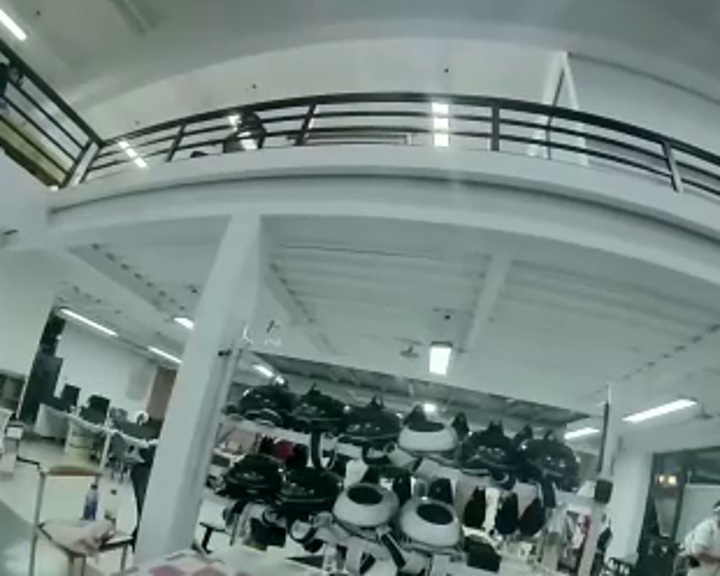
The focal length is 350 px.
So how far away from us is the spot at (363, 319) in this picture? Approx. 152.5 inches
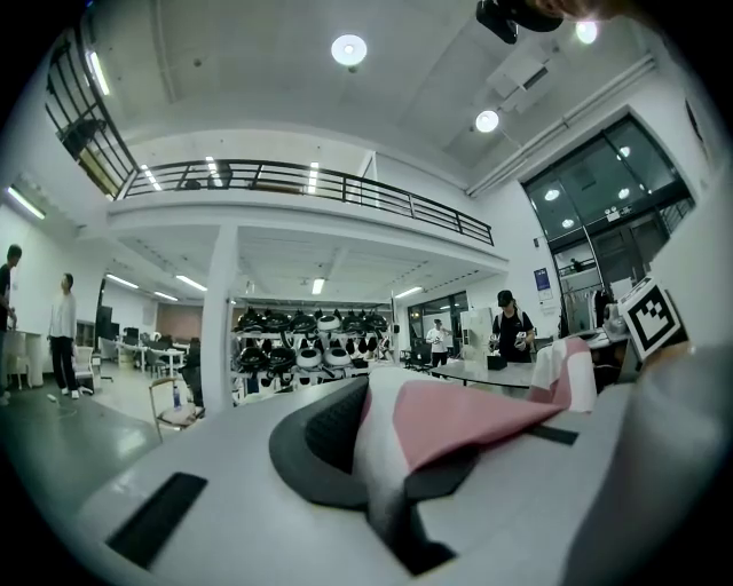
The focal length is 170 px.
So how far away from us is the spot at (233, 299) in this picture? Approx. 62.6 inches
